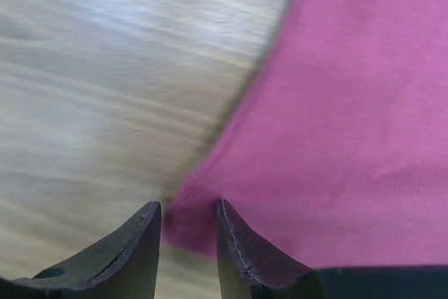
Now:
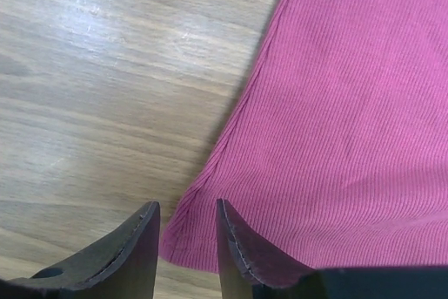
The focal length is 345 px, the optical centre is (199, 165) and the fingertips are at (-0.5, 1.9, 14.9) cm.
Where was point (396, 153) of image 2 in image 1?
[442, 143]
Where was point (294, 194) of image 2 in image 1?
[315, 183]
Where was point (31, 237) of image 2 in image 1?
[36, 211]
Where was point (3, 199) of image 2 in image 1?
[8, 170]
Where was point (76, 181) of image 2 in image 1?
[81, 155]
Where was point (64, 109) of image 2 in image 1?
[69, 77]
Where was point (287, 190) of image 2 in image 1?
[307, 178]
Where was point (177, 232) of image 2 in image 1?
[181, 215]
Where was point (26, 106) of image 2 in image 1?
[30, 73]
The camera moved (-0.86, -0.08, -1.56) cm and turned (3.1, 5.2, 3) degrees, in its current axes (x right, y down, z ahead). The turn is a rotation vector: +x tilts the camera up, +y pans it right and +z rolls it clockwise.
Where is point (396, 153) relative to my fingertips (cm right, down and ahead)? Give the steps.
Match in image 1: (442, 143)
Lens distortion: small
Without the rotation = (442, 143) rotated by (-3.1, -5.2, -3) degrees = (396, 151)
Shift in y = 151 - 153 = -2 px, too small to triangulate
Estimated depth ≈ 16.9 cm
Right of the camera ≈ 9.8 cm
Down from the camera ≈ -0.6 cm
From the fingertips = (right, down, depth) - fingertips = (9.8, -0.6, 16.9) - (-0.5, 1.9, 14.9) = (10.3, -2.5, 2.0) cm
Between the fingers? no
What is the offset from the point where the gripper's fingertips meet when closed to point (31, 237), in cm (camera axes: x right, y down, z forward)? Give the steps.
Match in image 1: (36, 211)
Lens distortion: small
Without the rotation = (36, 211) rotated by (-3.1, -5.2, -3) degrees = (-3, 243)
Shift in x = -3 - 31 = -34 px
Pixels from centre = -3 - 199 = -202 px
Depth = (focal length · move right - pixels from centre · move ahead) / shift = (345 · (-0.86) - (-202) · (-1.56)) / (-34) = (-296.7 - 315.12) / (-34) = -611.82 / (-34) = 18.0 cm
Right of the camera = (x - centre x) · depth / focal length = (31 - 199) · 18.0 / 345 = -8.8 cm
Down from the camera = (y - centre y) · depth / focal length = (237 - 165) · 18.0 / 345 = 3.8 cm
From the fingertips = (right, down, depth) - fingertips = (-8.8, 3.8, 18.0) - (-0.5, 1.9, 14.9) = (-8.3, 1.9, 3.1) cm
Between the fingers? no
